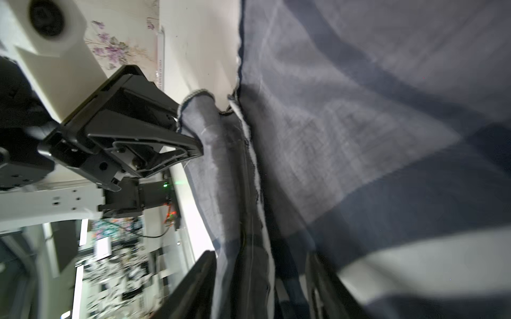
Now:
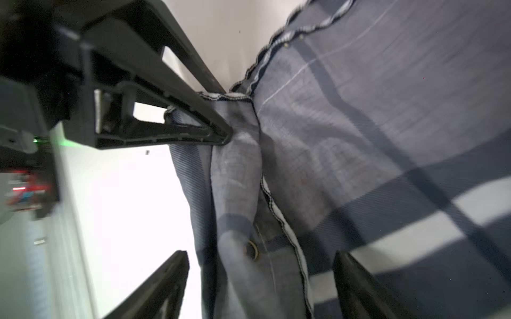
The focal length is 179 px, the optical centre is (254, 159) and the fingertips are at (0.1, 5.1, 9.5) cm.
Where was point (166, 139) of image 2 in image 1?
[169, 162]
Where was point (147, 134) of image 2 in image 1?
[158, 162]
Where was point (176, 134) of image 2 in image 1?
[170, 157]
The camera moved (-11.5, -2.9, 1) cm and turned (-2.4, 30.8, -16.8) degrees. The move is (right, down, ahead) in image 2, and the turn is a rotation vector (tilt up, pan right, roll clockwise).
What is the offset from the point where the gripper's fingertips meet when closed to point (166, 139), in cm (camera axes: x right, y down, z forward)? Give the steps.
Match in image 1: (169, 162)
Lens distortion: small
Corrected for the turn = (169, 162) rotated by (2.4, -30.8, 16.8) degrees = (-5, 94)
Disparity in x = -5 - 166 = -171 px
Pixels from centre = -5 - 254 = -259 px
Depth = (focal length * move right - pixels from centre * move ahead) / disparity = (179 * (-11.5) - (-259) * 1) / (-171) = (-2058.5 - (-259)) / (-171) = -1799.5 / (-171) = 10.5 cm
Right of the camera = (x - centre x) * depth / focal length = (166 - 254) * 10.5 / 179 = -5.2 cm
Down from the camera = (y - centre y) * depth / focal length = (139 - 159) * 10.5 / 179 = -1.2 cm
From the fingertips = (right, down, depth) - fingertips = (-5.2, -1.2, 10.5) - (0.1, 5.1, 9.5) = (-5.3, -6.3, 1.0) cm
Is that point where the fingertips would close? no
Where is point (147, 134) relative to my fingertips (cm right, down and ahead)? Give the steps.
Match in image 1: (158, 162)
Lens distortion: small
Corrected for the turn = (158, 162) rotated by (2.4, -30.8, 16.8) degrees = (-34, 85)
Disparity in x = -34 - 147 = -181 px
Pixels from centre = -34 - 254 = -288 px
Depth = (focal length * move right - pixels from centre * move ahead) / disparity = (179 * (-11.5) - (-288) * 1) / (-181) = (-2058.5 - (-288)) / (-181) = -1770.5 / (-181) = 9.8 cm
Right of the camera = (x - centre x) * depth / focal length = (147 - 254) * 9.8 / 179 = -5.9 cm
Down from the camera = (y - centre y) * depth / focal length = (134 - 159) * 9.8 / 179 = -1.4 cm
From the fingertips = (right, down, depth) - fingertips = (-5.9, -1.4, 9.8) - (0.1, 5.1, 9.5) = (-6.0, -6.5, 0.3) cm
Is that point where the fingertips would close? no
